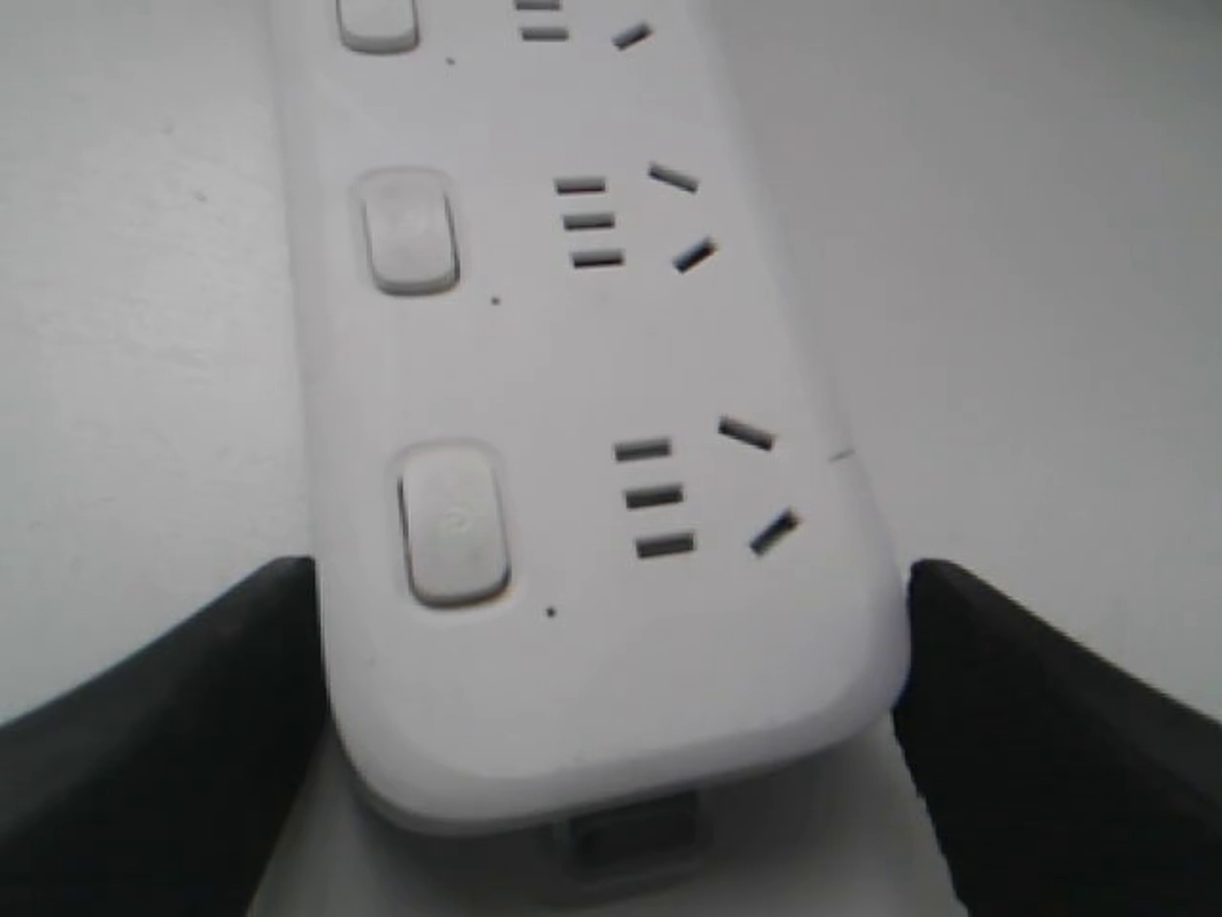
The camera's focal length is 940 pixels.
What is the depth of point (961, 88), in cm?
20.2
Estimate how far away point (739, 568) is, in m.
0.11
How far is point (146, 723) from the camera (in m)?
0.08
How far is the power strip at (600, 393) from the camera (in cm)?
12.4
